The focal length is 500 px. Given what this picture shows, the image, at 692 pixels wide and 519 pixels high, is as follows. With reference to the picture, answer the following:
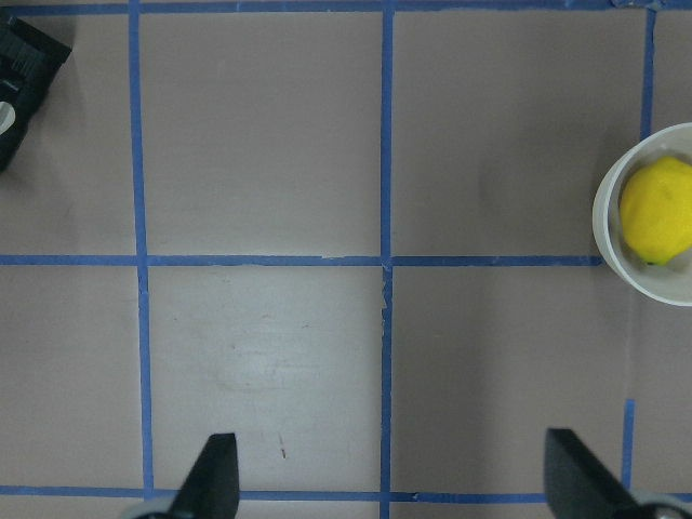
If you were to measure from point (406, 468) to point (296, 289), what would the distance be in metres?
0.212

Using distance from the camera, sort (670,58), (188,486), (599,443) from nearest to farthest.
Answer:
(188,486) → (670,58) → (599,443)

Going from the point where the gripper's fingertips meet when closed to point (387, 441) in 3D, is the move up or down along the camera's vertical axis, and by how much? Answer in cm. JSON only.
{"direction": "down", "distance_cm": 12.3}

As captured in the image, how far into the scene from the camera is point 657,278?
456mm

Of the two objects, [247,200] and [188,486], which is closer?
[188,486]

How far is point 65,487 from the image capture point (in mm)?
514

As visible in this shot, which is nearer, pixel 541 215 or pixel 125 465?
pixel 541 215

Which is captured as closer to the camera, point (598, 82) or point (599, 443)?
point (598, 82)

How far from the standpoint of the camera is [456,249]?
48.4 centimetres

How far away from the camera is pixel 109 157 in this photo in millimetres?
484

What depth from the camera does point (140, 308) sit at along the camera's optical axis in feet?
1.628

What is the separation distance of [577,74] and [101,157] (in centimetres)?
45.9

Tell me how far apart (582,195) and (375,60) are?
0.767 ft

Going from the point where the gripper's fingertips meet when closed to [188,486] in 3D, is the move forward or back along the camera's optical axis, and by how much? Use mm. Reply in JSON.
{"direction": "back", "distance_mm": 44}

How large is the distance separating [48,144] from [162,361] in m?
0.238

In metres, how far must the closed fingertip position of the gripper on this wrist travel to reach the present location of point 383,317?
0.332

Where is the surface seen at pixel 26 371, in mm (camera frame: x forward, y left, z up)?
(504, 325, -111)

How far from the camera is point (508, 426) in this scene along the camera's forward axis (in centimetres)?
49.8

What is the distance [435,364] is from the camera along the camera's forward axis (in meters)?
0.494

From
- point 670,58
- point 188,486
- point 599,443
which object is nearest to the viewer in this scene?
point 188,486

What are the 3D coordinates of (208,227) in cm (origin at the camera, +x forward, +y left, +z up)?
(48.8, 13.7, 3.3)

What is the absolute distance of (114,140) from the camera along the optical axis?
48.2 centimetres

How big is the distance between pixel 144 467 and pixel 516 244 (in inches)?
17.09

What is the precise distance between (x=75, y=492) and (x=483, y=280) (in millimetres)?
468

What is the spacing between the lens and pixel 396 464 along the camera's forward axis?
1.654 feet

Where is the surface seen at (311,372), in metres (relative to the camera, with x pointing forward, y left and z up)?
(0.498, 0.037, -0.110)

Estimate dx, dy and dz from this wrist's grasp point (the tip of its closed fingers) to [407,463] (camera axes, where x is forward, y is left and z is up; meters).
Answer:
(0.343, -0.046, -0.145)
